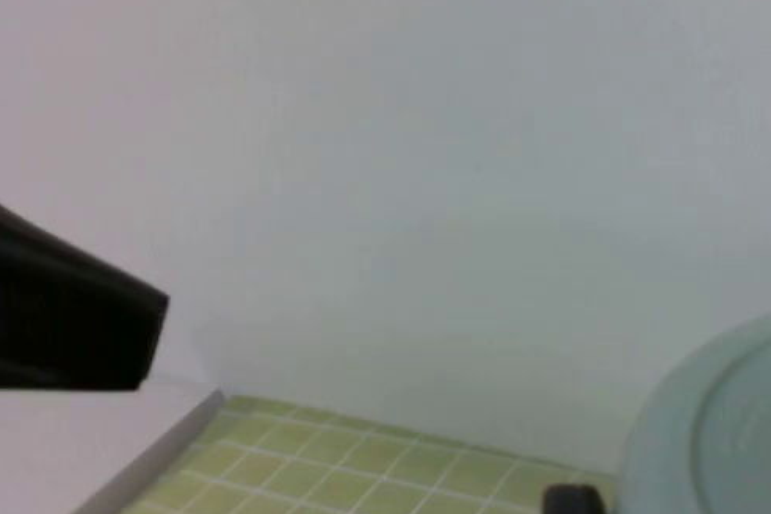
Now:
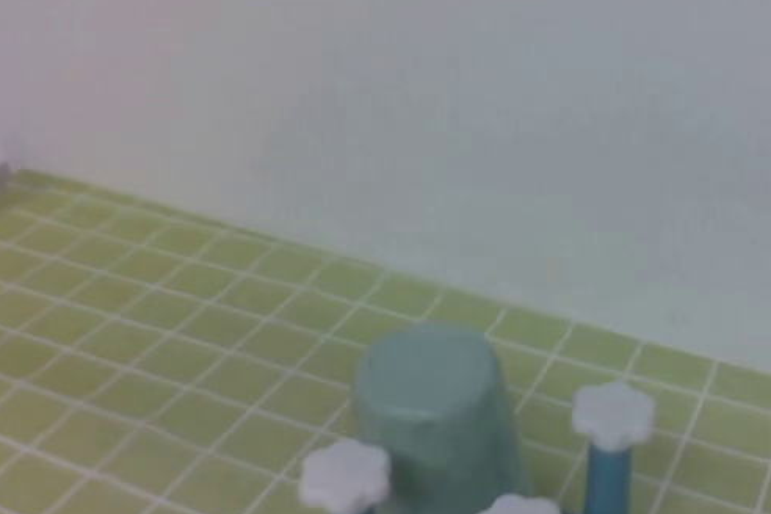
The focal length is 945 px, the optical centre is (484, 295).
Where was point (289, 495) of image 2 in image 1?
out of view
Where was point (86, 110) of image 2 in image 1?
[277, 339]
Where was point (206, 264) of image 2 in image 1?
[397, 481]
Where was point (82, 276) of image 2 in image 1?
[285, 509]
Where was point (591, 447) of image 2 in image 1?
out of view
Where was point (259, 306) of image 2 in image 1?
out of view
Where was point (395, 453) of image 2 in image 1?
out of view
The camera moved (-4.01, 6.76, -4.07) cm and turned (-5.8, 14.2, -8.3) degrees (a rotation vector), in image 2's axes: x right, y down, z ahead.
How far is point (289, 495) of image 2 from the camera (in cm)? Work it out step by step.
Match in image 1: out of view, so can't triangulate
Depth ≈ 51.4 cm
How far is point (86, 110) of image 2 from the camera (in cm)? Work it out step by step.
Match in image 1: (277, 339)
Lens distortion: small
Without the rotation = (277, 339) rotated by (5.8, -14.2, 8.3) degrees = (14, 191)
Shift in y = 191 - 110 = 81 px
Pixels from centre = 191 - 295 = -104 px
Depth = (focal length × move down - pixels from centre × move ahead) / shift = (945 × 6.76 - (-104) × (-4.07)) / 81 = (6388.2 - 423.28) / 81 = 5964.92 / 81 = 73.6 cm
